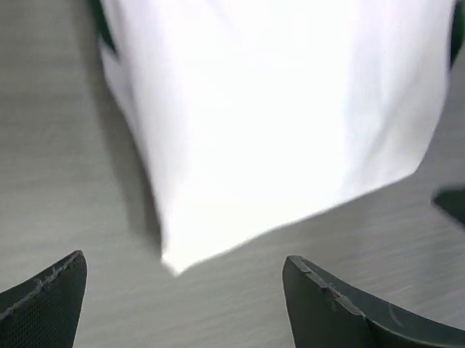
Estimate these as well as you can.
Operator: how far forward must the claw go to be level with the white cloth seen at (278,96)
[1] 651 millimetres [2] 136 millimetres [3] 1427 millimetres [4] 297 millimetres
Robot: 2
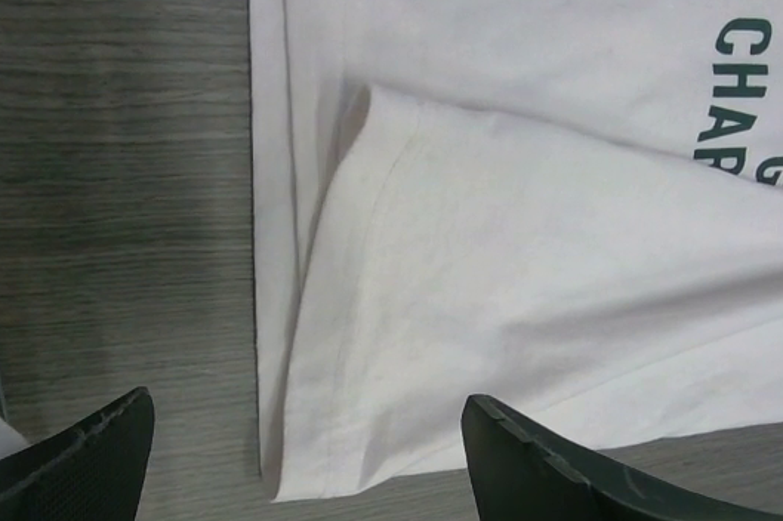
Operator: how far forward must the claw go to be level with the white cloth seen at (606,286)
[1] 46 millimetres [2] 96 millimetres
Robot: 2
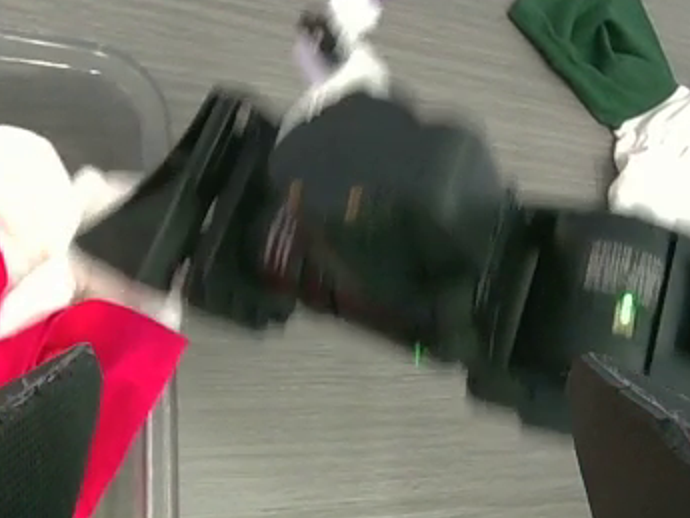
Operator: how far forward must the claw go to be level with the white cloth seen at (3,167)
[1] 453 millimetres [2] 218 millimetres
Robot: 2
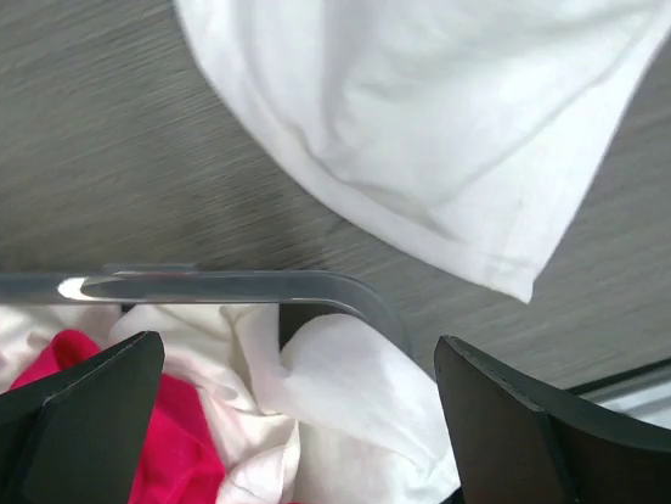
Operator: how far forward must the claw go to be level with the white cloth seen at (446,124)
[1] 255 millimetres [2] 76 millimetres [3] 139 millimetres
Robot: 3
